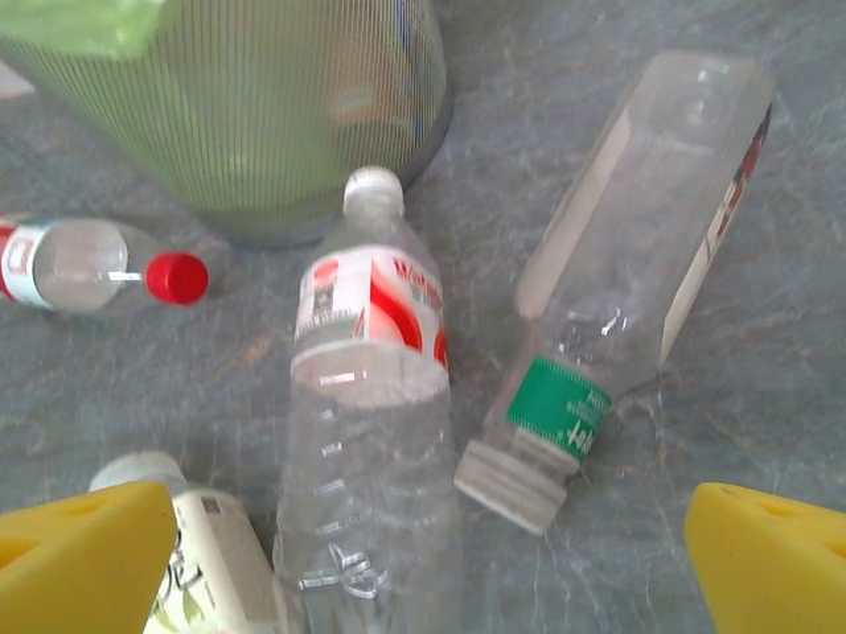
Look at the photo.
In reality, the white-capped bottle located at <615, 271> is 6 cm wide.
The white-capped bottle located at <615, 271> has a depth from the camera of 19 cm.
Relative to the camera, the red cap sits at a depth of 30 cm.
